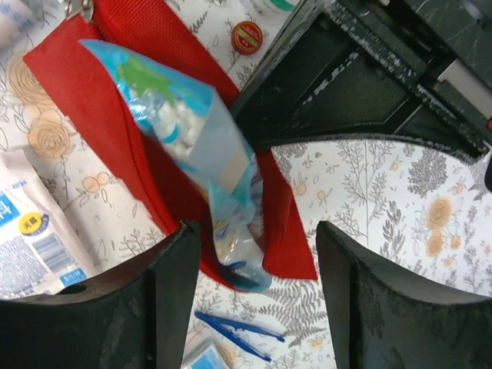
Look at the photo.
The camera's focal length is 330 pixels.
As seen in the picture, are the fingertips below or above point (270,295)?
The fingertips appear above point (270,295) in the picture.
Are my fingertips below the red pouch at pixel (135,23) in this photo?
Yes.
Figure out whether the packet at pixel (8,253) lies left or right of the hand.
Left.
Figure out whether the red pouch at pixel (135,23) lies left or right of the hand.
Left.
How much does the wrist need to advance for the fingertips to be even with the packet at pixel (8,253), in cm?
Approx. 2.8 cm.
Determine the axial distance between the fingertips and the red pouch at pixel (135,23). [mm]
50 mm from the fingertips.
